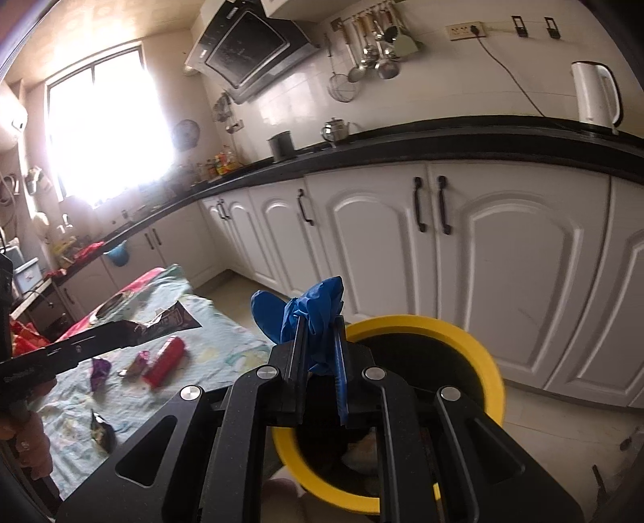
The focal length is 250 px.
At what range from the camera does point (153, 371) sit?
271 millimetres

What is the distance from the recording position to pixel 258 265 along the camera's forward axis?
1362mm

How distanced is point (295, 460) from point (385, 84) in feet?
4.082

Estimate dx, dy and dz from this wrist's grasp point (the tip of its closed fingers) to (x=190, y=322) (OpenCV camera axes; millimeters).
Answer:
(-112, 13, 56)

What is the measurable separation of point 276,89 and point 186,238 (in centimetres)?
120.3

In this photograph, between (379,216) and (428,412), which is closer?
(428,412)

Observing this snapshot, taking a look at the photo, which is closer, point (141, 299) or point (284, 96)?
point (141, 299)

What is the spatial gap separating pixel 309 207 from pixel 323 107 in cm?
76.7

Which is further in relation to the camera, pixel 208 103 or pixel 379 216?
pixel 208 103

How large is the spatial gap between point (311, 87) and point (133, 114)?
177.1 cm

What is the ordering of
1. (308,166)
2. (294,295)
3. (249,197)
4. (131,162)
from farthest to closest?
(131,162)
(294,295)
(249,197)
(308,166)

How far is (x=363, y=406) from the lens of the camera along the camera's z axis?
0.068 meters

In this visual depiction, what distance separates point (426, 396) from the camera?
7.4cm

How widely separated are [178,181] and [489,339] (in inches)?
93.26

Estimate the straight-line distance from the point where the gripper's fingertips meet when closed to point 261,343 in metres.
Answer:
0.237

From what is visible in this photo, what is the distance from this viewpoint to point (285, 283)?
1.214 meters

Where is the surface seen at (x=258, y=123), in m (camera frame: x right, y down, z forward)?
(-0.461, -1.055, 1.590)

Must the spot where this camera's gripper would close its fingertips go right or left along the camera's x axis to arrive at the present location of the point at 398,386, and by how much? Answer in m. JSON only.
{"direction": "right", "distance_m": 0.025}

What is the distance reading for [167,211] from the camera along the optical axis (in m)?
1.469

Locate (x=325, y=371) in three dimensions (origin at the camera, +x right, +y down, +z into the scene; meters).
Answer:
(0.002, 0.056, 0.120)

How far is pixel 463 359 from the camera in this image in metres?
0.267

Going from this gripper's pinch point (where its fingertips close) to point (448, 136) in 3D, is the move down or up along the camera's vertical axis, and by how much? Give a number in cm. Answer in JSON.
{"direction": "up", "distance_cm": 26.9}

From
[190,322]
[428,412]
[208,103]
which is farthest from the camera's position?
[208,103]

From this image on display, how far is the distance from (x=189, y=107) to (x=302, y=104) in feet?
4.683

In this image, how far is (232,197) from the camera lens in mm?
1169

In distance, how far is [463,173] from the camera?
0.392 meters

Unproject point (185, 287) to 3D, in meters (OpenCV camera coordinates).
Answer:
(-0.345, 0.060, 0.563)
